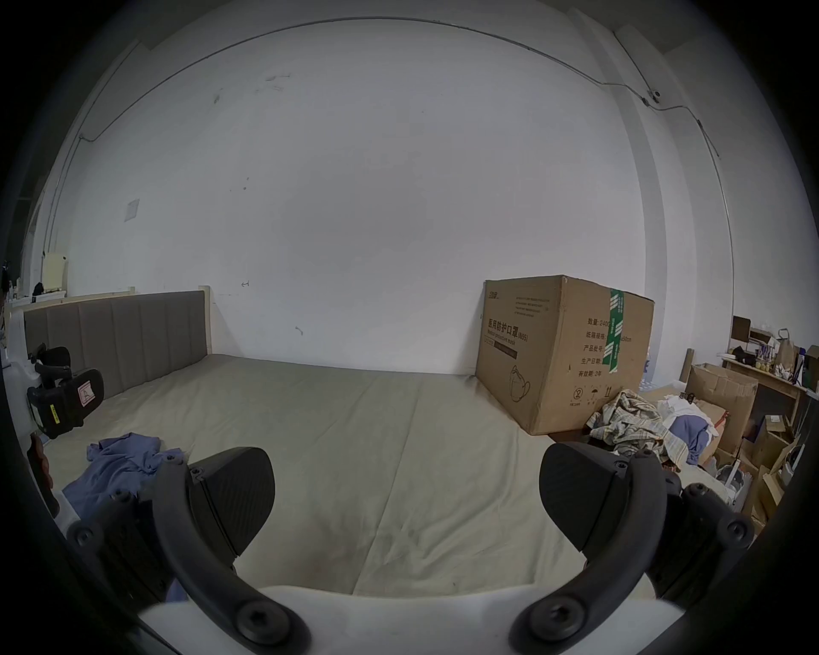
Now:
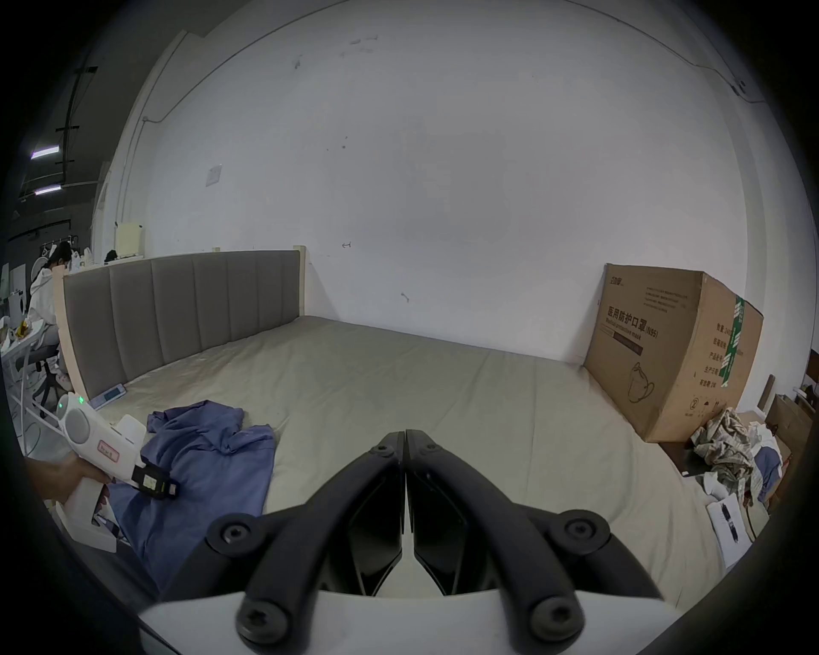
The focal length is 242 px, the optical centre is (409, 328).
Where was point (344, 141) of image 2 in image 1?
[246, 182]
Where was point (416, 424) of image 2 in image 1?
[298, 441]
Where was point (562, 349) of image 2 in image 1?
[451, 363]
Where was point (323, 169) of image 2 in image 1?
[227, 210]
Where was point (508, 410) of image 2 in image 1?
[385, 423]
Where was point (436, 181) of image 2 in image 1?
[323, 220]
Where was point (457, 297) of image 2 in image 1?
[346, 326]
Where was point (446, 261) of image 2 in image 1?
[333, 294]
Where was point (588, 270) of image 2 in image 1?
[467, 289]
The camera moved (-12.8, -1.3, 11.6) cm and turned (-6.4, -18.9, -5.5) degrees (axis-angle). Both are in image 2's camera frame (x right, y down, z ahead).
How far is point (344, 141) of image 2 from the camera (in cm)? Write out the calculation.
In image 1: (246, 182)
Lens distortion: too large to triangulate
Depth ≈ 100.5 cm
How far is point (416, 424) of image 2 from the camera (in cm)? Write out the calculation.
In image 1: (298, 441)
Lens distortion: too large to triangulate
Depth ≈ 51.6 cm
